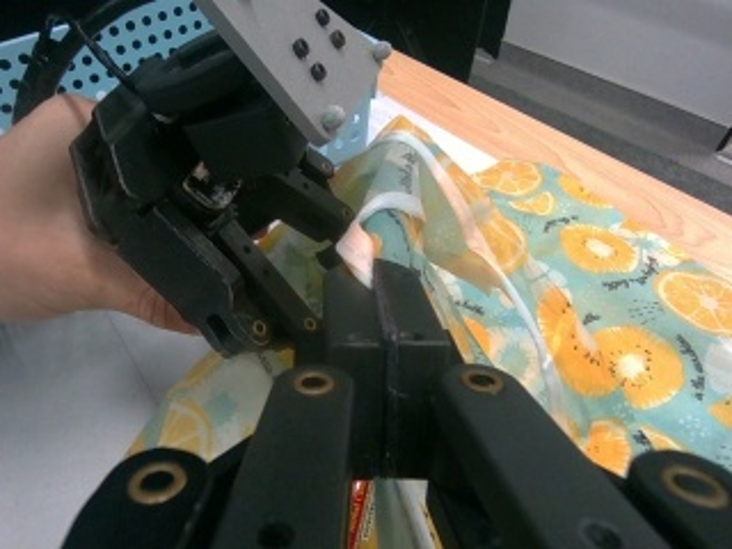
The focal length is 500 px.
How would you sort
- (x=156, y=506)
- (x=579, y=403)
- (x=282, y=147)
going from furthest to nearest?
(x=579, y=403), (x=282, y=147), (x=156, y=506)

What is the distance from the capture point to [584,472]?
0.056 meters

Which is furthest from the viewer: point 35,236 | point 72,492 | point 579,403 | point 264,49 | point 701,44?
point 701,44

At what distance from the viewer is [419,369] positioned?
83mm

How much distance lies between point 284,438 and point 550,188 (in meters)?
0.337

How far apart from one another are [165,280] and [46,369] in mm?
177

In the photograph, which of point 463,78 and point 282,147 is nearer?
point 282,147

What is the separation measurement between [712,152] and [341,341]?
1724 mm

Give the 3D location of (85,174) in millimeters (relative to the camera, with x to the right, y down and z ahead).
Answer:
(-82, -29, 138)

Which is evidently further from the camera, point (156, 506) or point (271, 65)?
point (271, 65)

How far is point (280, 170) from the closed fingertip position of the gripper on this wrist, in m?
0.054

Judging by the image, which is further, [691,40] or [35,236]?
[691,40]

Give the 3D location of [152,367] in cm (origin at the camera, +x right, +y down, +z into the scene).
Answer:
(-12.1, 5.2, 27.1)

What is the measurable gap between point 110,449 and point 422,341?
0.729 feet

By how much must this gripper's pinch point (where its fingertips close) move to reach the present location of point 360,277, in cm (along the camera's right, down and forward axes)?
(0.0, -0.6, 1.0)

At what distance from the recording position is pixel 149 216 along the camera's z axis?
13.8cm

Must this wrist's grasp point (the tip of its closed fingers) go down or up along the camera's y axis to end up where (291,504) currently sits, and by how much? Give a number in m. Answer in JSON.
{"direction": "down", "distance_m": 0.017}

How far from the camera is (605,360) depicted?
0.904ft

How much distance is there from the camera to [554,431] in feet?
0.209

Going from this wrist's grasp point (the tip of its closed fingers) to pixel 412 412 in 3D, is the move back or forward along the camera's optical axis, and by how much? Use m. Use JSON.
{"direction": "back", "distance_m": 0.030}

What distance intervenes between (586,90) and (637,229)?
1.520 metres

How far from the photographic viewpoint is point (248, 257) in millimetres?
160

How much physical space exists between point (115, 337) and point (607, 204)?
1.084 feet

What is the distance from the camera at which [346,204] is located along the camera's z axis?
204 millimetres

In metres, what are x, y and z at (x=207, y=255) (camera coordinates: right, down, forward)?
(-0.048, -0.006, 0.146)

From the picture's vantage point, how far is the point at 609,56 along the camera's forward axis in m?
1.558

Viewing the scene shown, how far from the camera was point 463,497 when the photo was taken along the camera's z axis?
2.85 inches
